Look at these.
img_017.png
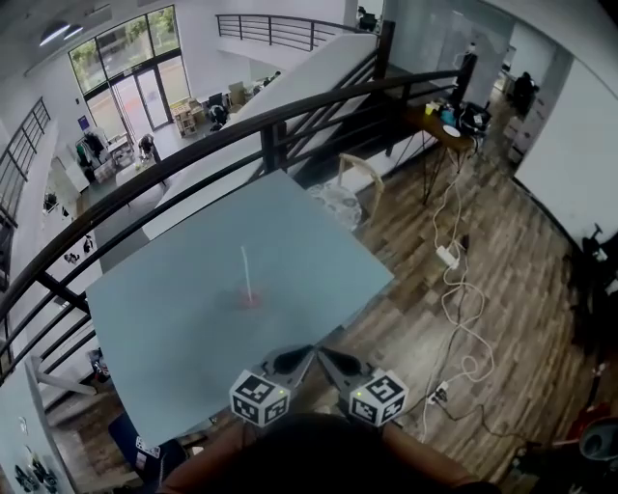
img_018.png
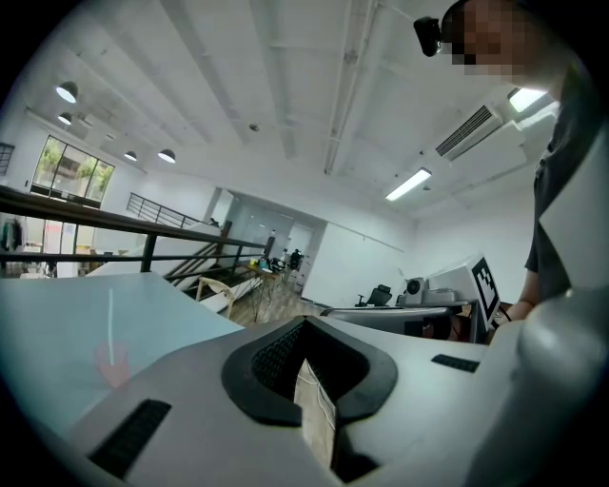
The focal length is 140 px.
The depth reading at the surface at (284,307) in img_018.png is 2.82 metres.
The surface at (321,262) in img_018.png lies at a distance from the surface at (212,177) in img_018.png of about 4.25 metres.
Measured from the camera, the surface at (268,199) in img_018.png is 3.81 metres away.
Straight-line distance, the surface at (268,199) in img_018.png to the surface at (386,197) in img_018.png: 2.94 metres.
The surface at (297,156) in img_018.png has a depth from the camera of 3.71 metres.
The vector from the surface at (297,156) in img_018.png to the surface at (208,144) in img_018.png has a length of 3.07 metres.
